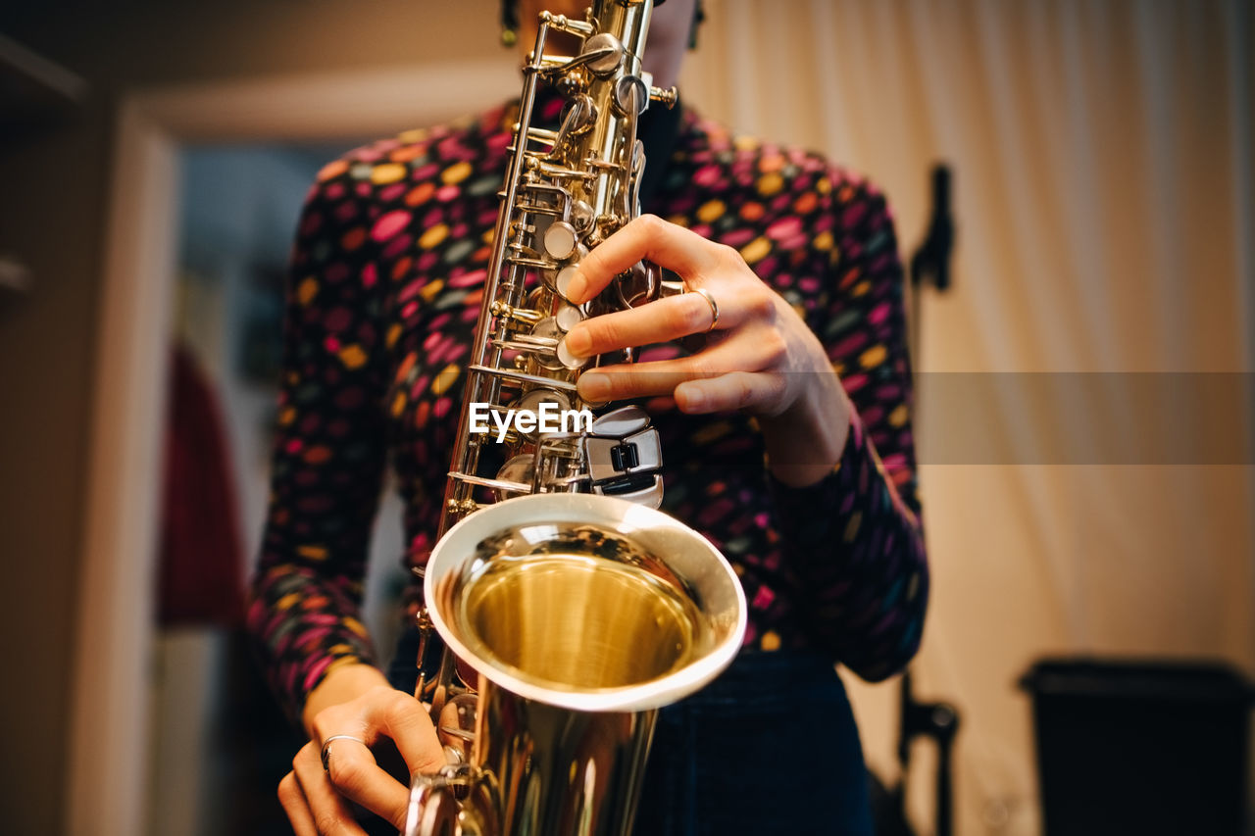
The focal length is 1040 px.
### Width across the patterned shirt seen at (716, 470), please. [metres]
Something like 0.446 m.

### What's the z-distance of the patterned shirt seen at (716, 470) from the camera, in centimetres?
About 70.0 cm.

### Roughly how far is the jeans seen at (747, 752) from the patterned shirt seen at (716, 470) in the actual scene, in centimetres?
Just about 18.3 cm.

